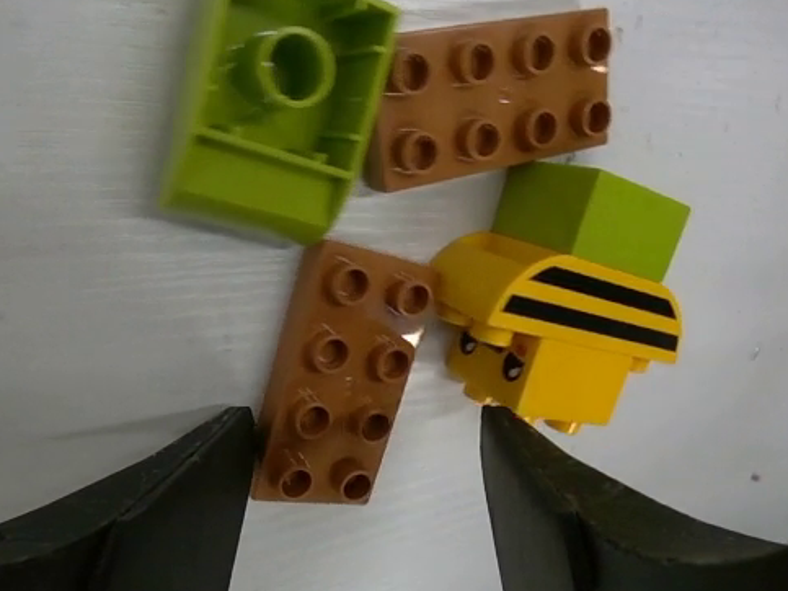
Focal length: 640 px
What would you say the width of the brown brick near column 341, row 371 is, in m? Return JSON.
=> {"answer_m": 0.032}
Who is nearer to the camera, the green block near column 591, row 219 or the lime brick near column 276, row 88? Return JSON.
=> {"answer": "lime brick"}
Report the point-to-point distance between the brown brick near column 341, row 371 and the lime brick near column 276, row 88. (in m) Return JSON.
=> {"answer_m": 0.061}
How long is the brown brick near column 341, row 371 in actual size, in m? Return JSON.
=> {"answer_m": 0.060}
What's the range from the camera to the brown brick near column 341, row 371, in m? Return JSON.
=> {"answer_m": 0.147}
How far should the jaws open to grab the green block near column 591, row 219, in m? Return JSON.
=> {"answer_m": 0.019}
